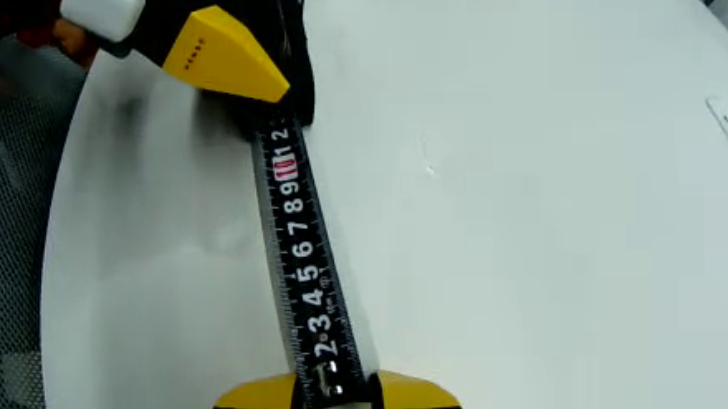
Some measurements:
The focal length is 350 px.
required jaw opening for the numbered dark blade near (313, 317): 1 inch
